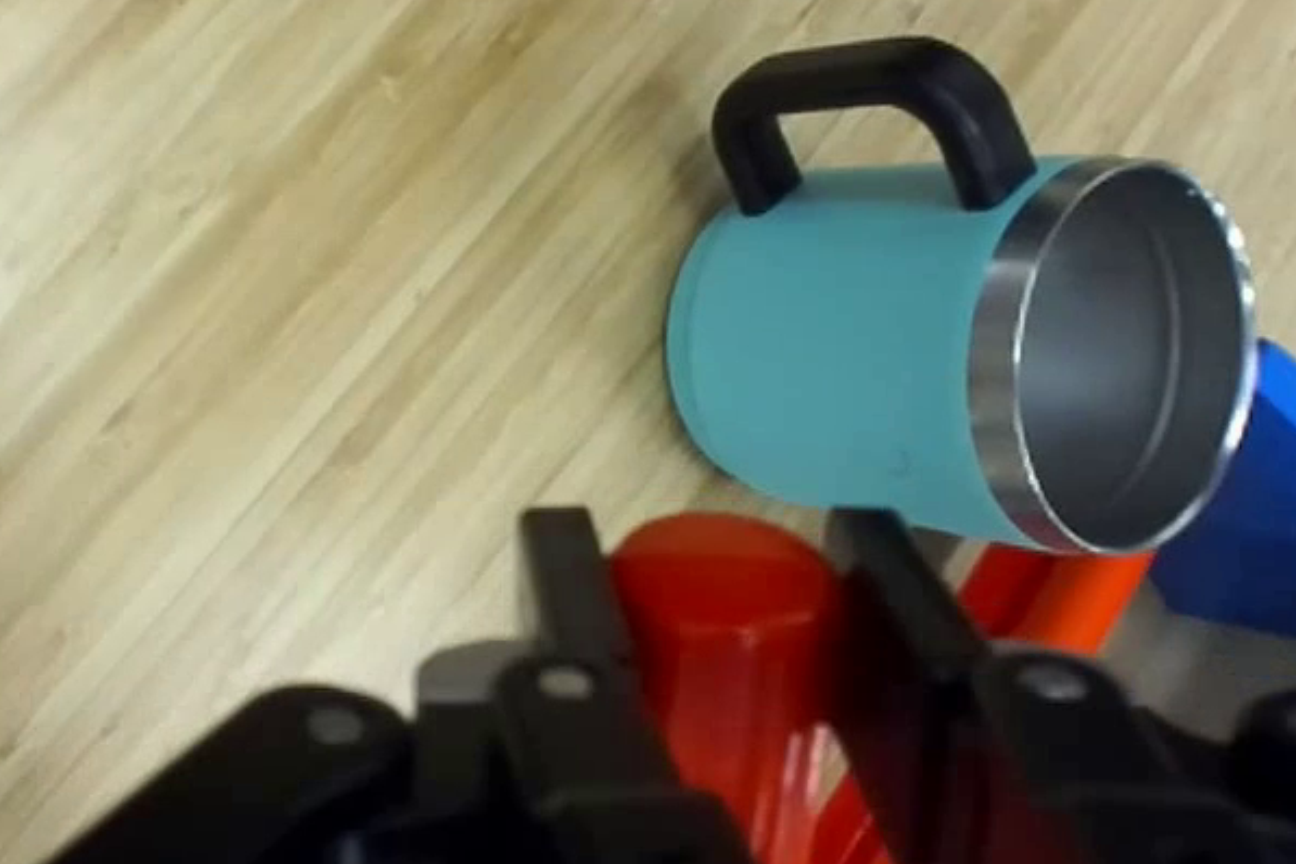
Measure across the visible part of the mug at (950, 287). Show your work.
Physical span ≈ 13.9 cm
Endpoints: (697, 238), (1252, 347)
Apparent span = √((1252 − 697)² + (347 − 238)²) = 566 px
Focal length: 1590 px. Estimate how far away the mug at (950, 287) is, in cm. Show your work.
Depth = focal length × physical span / apparent span = 1590 × 13.9 / 566 = 39.0 cm
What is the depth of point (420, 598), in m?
0.404
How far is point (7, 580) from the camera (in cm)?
34.7
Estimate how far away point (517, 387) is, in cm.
41.2
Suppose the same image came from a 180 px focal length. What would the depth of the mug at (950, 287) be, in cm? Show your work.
Depth = focal length × physical span / apparent span = 180 × 13.9 / 566 = 4.4 cm
